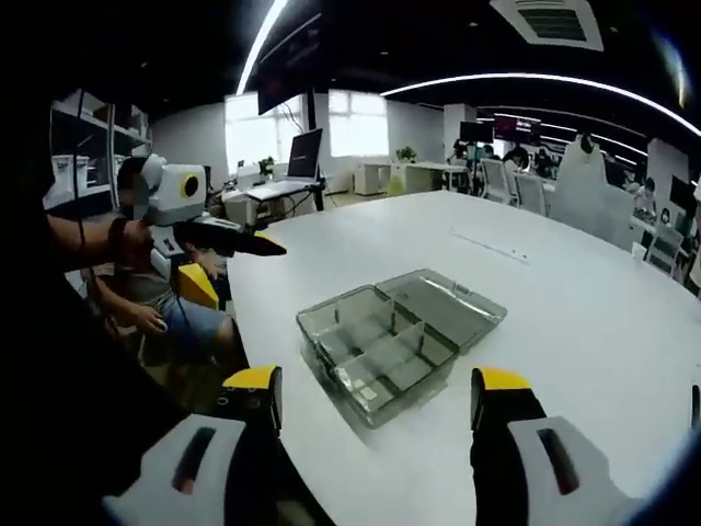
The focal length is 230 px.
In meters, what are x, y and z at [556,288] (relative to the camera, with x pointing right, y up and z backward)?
(0.389, -0.043, -0.359)

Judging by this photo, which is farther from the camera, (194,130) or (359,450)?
(194,130)

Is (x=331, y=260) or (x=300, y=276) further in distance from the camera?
(x=331, y=260)

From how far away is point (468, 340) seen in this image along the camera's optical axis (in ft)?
0.802

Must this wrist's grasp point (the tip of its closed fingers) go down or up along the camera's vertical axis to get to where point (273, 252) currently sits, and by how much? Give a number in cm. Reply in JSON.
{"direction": "up", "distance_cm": 7.4}

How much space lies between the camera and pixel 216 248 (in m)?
0.244

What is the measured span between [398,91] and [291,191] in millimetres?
5423

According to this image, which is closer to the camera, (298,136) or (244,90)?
(298,136)

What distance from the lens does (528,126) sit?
1.936 m

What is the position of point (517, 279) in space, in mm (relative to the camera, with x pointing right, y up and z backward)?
(303, -24, -400)

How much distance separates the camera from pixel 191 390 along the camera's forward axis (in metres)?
0.838

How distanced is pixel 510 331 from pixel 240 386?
1.095 feet

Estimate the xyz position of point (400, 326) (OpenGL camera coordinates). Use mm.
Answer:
(42, -75, -293)

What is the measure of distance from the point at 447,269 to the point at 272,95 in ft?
3.676

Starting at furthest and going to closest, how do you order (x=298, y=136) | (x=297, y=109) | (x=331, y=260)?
(x=297, y=109), (x=298, y=136), (x=331, y=260)

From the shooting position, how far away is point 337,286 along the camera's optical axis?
418mm

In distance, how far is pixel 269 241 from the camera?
10.41 inches

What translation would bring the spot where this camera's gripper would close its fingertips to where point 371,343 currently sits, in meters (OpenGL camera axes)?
(-0.006, -0.042, -0.161)

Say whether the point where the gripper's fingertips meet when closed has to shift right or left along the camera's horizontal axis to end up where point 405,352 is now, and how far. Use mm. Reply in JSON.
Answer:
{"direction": "right", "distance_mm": 33}

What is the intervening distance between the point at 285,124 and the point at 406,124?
320.2 cm

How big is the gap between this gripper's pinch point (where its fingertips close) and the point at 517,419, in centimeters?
8.2

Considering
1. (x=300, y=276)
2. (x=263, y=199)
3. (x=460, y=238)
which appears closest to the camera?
(x=300, y=276)

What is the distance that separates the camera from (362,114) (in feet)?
15.453

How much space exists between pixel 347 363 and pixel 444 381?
113 mm

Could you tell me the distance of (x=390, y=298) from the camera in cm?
29.8

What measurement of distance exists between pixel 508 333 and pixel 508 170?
6.855 feet

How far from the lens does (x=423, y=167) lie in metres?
3.827
